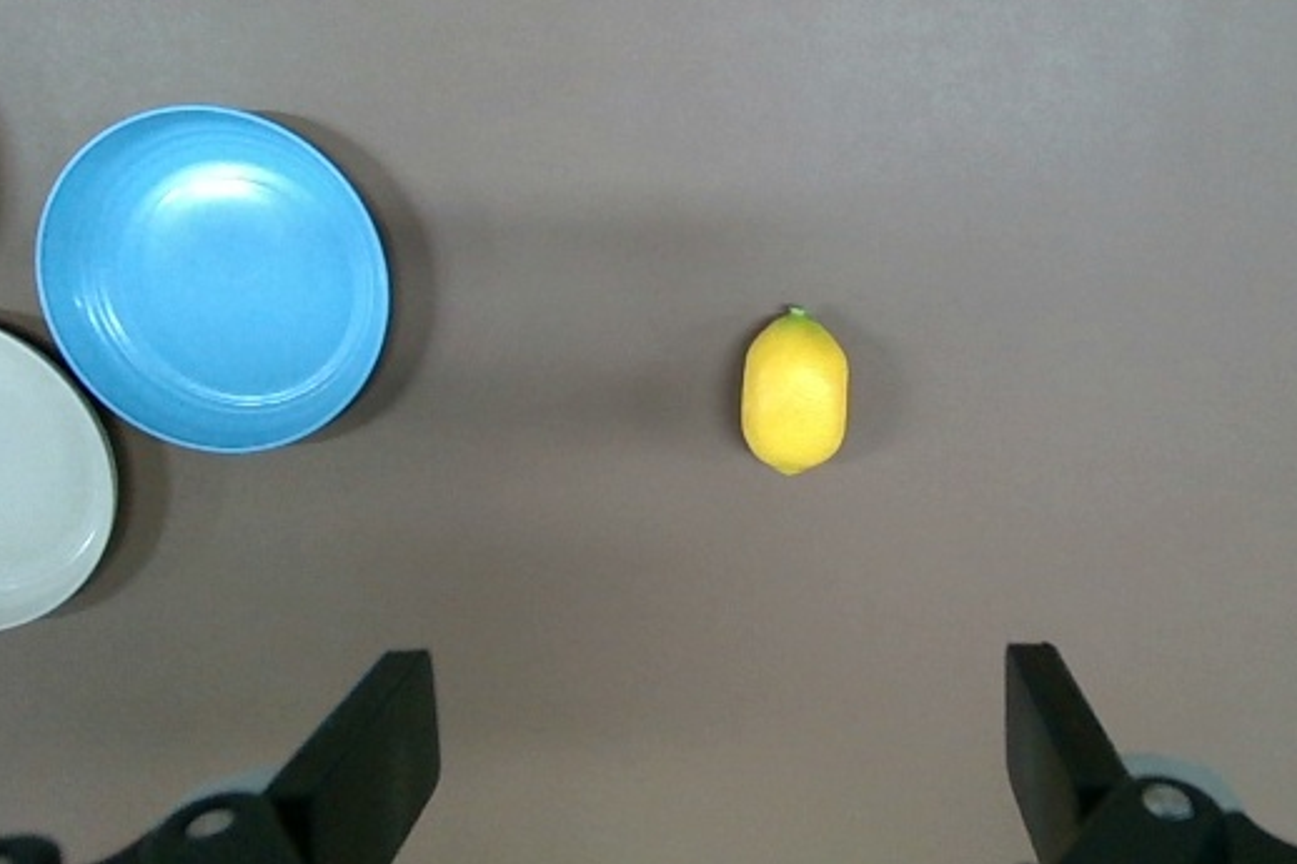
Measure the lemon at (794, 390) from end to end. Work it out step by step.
Actual size ≈ 9.0 cm
Edges: (794, 306), (794, 472)
Size in pixels = 472 − 306 = 166 px
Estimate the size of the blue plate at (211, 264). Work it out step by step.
Actual size ≈ 19.5 cm
Edges: (83, 149), (342, 407)
Size in pixels = √((342 − 83)² + (407 − 149)²) = 366 px
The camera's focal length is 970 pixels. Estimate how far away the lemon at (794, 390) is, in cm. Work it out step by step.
Distance from the camera = focal length × actual size ÷ size in pixels = 970 × 9.0 ÷ 166 = 52.6 cm
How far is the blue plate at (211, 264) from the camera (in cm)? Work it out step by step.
Distance from the camera = focal length × actual size ÷ size in pixels = 970 × 19.5 ÷ 366 = 51.7 cm
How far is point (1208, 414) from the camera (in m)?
0.571
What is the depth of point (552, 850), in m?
0.626
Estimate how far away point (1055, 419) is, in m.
0.572
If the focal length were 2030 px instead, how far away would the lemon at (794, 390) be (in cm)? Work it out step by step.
Distance from the camera = focal length × actual size ÷ size in pixels = 2030 × 9.0 ÷ 166 = 110.1 cm
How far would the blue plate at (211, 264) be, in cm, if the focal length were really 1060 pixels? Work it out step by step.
Distance from the camera = focal length × actual size ÷ size in pixels = 1060 × 19.5 ÷ 366 = 56.5 cm
